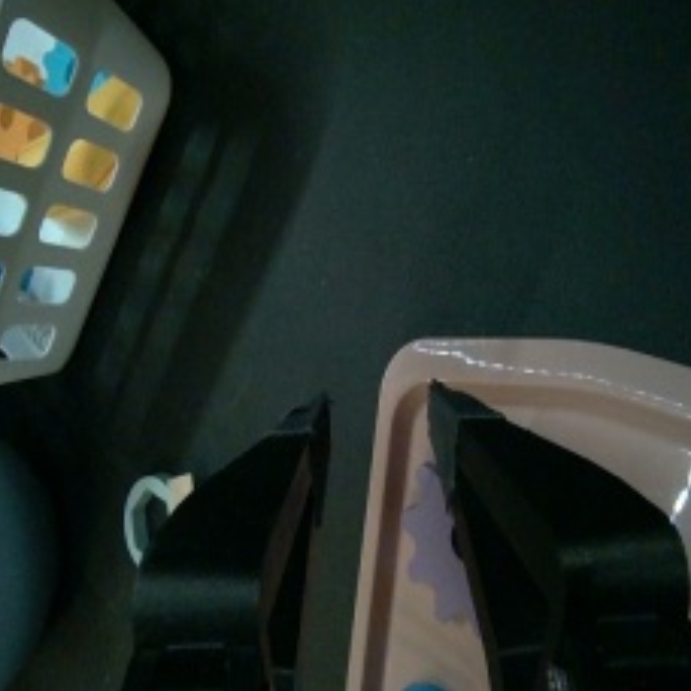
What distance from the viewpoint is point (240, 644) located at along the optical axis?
0.071 metres

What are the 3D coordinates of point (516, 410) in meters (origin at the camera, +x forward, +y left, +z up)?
(0.166, -0.060, -0.017)

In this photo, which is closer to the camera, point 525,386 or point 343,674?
point 525,386

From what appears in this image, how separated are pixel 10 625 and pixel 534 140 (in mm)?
290

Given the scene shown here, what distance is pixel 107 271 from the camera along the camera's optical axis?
0.270 meters

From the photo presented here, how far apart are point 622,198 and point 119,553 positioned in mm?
263

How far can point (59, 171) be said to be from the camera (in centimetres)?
20.6

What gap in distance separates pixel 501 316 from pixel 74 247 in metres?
0.203

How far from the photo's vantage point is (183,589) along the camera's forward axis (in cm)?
7.1

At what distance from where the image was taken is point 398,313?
7.50 inches

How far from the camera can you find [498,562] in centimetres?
11.0

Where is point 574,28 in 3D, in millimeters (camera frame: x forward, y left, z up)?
(167, -81, 84)

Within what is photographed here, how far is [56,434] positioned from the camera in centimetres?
28.3

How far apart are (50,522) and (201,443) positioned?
10.5 centimetres

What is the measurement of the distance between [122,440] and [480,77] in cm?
22.0

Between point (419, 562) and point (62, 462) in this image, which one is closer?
point (419, 562)

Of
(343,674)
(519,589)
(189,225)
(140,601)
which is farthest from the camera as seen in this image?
(189,225)

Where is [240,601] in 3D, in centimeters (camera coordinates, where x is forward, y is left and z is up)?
(7.0, 1.6, -2.9)

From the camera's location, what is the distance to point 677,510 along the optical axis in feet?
0.469

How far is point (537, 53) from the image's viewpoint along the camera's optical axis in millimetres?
172

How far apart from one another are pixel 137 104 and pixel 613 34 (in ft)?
0.660

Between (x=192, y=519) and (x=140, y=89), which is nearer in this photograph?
(x=192, y=519)

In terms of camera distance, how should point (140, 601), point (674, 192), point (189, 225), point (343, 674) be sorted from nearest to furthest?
point (140, 601)
point (674, 192)
point (343, 674)
point (189, 225)
